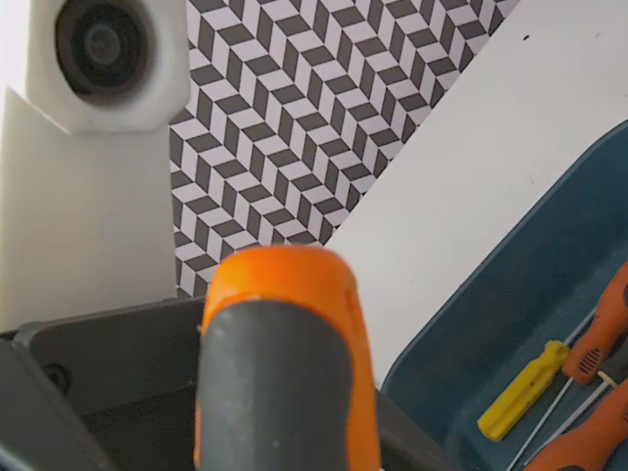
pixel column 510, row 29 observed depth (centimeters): 64
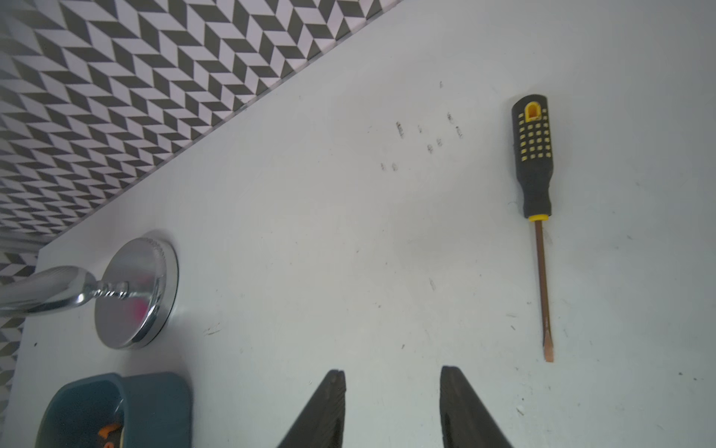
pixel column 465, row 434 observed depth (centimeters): 6
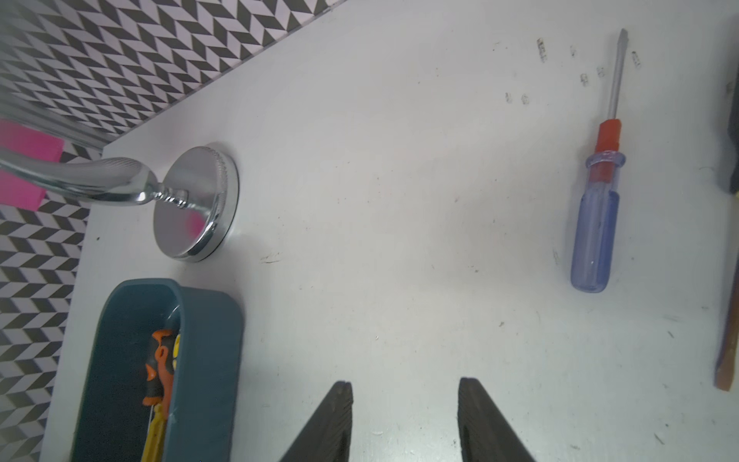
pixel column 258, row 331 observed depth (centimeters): 27
